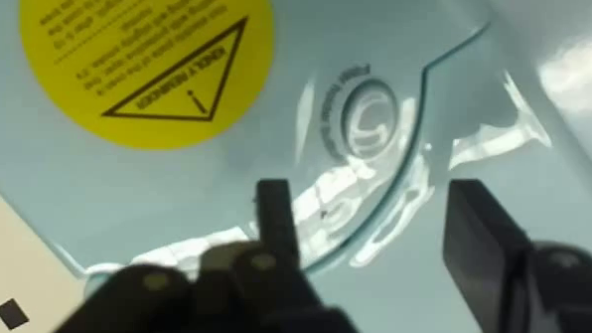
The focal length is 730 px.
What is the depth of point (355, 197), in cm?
19.3
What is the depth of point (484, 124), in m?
0.18
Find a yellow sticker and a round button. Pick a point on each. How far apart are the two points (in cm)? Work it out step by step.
Yellow sticker: pixel (146, 10), depth ≈ 18.0 cm
Round button: pixel (371, 99), depth ≈ 18.1 cm
Offset across the image ≈ 6.0 cm
Depth offset = 18.1 − 18.0 = 0.1 cm
Distance = √(offset across the image² + depth offset²) = √(6.0² + 0.1²) = 6.0 cm
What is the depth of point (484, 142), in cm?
18.3
